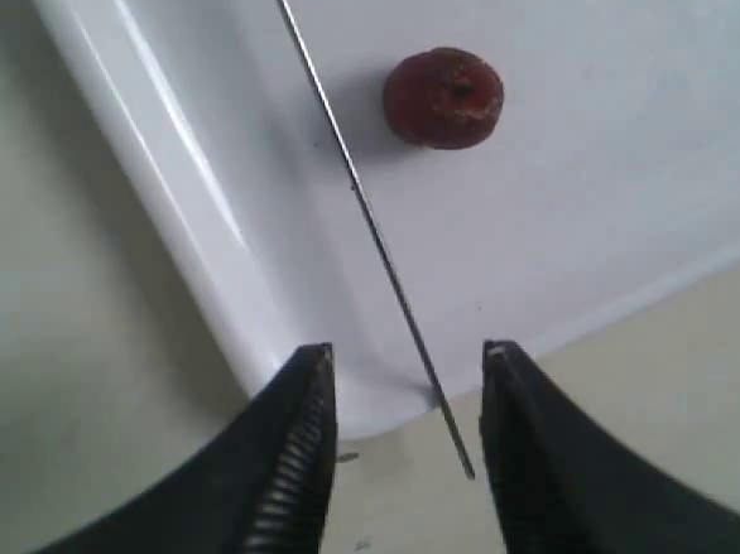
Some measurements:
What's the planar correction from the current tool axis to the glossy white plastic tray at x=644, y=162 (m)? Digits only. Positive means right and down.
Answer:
(0.069, -0.024)
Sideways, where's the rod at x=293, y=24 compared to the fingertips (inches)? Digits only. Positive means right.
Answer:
-1.1
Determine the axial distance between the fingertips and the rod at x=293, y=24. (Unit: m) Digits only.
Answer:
0.057
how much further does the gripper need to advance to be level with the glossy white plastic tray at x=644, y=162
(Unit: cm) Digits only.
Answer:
7.7
